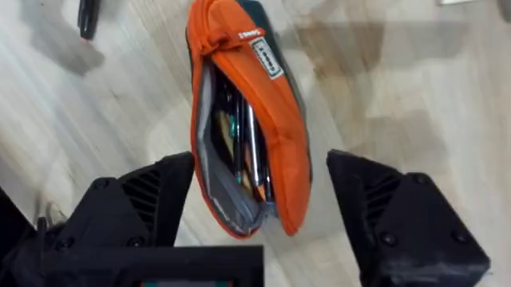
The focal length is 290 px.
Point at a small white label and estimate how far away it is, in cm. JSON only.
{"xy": [259, 46], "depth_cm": 24.5}
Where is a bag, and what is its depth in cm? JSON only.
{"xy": [240, 72], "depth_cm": 21.3}
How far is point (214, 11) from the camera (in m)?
0.222
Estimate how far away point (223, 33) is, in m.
0.209
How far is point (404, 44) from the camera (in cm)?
26.8
